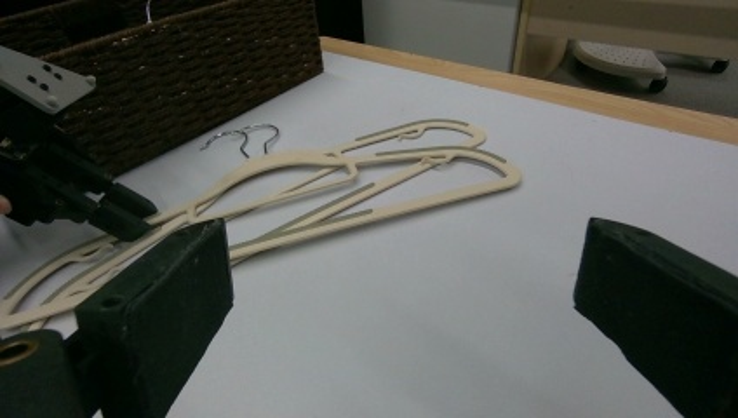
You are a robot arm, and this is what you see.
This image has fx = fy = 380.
What is the direct line distance between the surface at <235, 21> and the surface at <239, 176>?
Answer:
19 cm
What is the direct line distance between the surface at <476, 53> and the surface at <530, 289>?
Answer:
146 cm
What is the direct line distance between the surface at <124, 260> and the surface at <576, 140>?
Answer:
41 cm
Which is farther out, the surface at <576, 140> or the surface at <124, 260>?
Answer:
the surface at <576, 140>
Does the camera see the surface at <289, 105> from a shorter distance than the surface at <239, 176>?
Answer:
no
How far back from the lens is the surface at <235, 21>?
Answer:
42 cm
